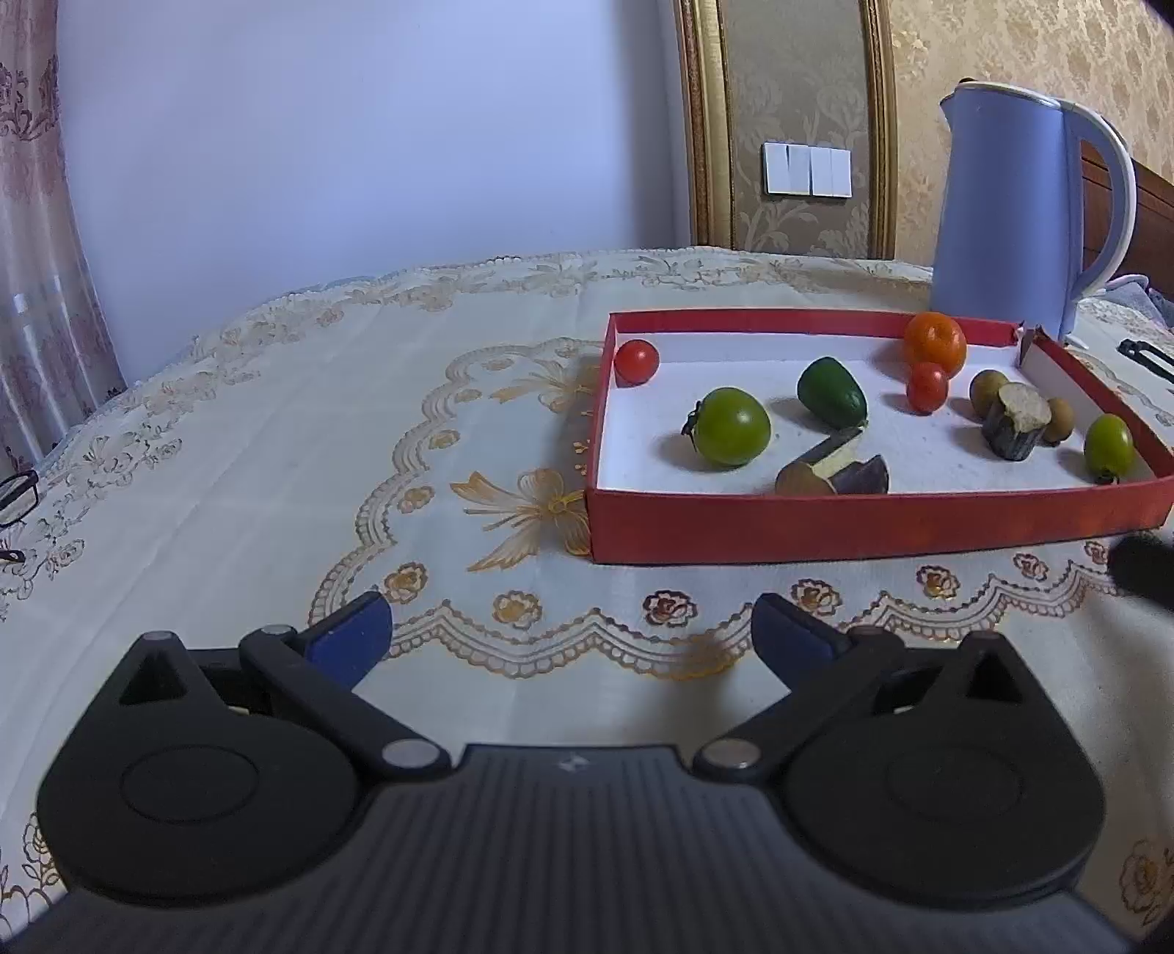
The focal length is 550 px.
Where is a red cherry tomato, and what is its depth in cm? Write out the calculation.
Position in the image: (637, 359)
Edges: (621, 379), (650, 343)
Size in pixels = sqrt((650 - 621)^2 + (379 - 343)^2) = 46 px
True size ≈ 2.7 cm
Depth = focal length * true size / size in pixels = 550 * 2.7 / 46 = 32.3 cm
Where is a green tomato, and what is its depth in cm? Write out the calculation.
Position in the image: (727, 425)
Edges: (702, 401), (756, 455)
Size in pixels = sqrt((756 - 702)^2 + (455 - 401)^2) = 76 px
True size ≈ 3.4 cm
Depth = focal length * true size / size in pixels = 550 * 3.4 / 76 = 24.6 cm
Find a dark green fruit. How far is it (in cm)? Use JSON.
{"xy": [829, 392], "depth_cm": 24.8}
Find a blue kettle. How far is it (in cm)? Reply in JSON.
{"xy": [1009, 260], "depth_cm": 31.9}
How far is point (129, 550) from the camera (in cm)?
22.2
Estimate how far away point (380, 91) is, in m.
0.73
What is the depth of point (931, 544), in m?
0.18
